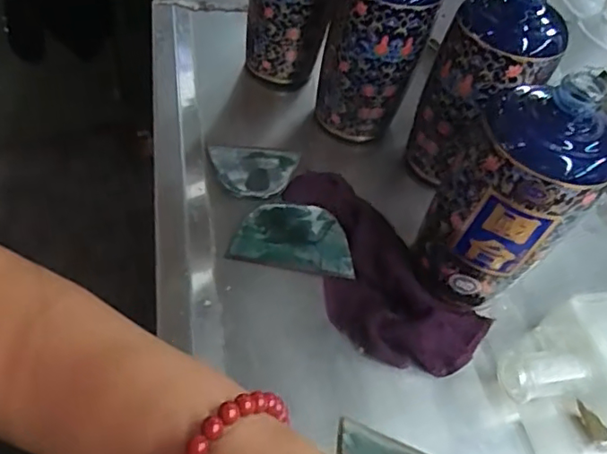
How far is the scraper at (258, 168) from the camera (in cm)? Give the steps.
Edges: (208, 156), (299, 163)
Actual size: about 7.9 cm
Size in pixels = sqrt((299 - 208)^2 + (163 - 156)^2) = 91 px
Focal length: about 560 px
Distance = focal length * actual size / size in pixels = 560 * 7.9 / 91 = 48.6 cm
